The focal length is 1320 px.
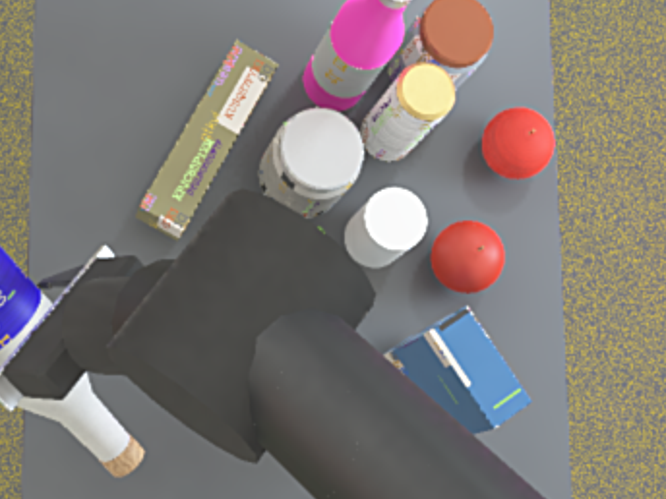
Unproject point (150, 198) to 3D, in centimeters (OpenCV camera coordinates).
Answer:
(-16.2, -4.6, 117.0)

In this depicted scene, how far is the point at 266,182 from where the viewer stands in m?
1.210

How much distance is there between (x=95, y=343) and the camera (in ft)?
2.569

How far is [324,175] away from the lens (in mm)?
1152

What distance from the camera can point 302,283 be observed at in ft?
2.258

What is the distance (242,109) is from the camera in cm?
120.8

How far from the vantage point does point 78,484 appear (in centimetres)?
114.2

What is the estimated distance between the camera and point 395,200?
1.183 m

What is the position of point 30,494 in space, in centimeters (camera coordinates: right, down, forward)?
(-26.3, 21.2, 113.1)

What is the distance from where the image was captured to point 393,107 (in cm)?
116.4

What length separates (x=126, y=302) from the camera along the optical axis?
747 mm
